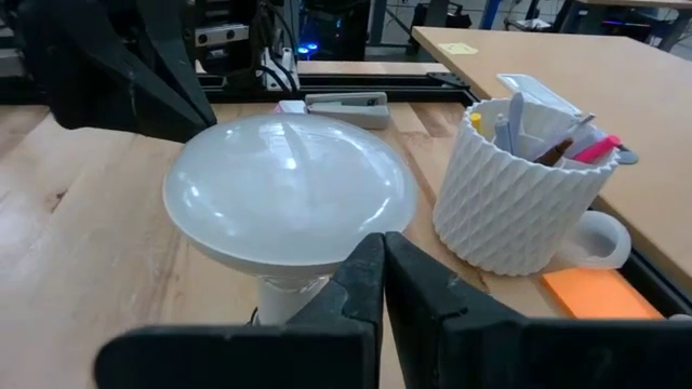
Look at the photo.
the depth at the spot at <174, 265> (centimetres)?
30.0 cm
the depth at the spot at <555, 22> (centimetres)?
314.3 cm
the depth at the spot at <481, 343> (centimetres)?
4.3 cm
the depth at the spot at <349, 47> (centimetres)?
236.8 cm
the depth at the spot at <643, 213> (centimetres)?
41.4 cm
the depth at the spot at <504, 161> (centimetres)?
25.4 cm
